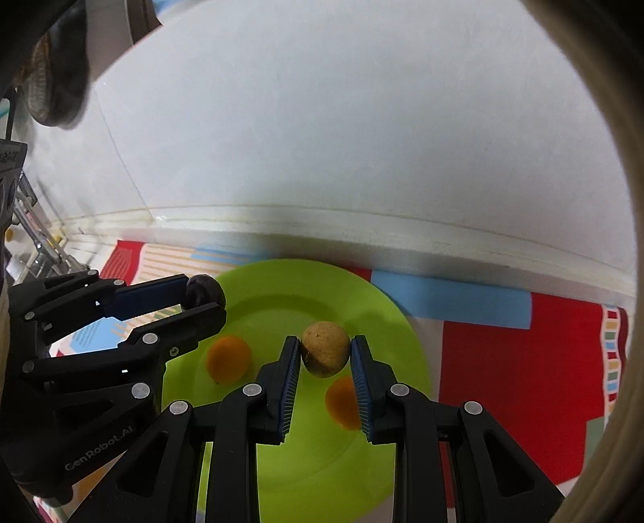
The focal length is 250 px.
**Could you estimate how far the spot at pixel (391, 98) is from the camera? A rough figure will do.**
4 in

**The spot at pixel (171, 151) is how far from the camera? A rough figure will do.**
7 in

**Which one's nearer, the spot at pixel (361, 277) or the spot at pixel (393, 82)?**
the spot at pixel (393, 82)

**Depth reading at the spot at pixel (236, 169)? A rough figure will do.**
7 in

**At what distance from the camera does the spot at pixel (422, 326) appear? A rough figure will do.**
7 in

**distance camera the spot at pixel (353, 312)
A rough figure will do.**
7 in

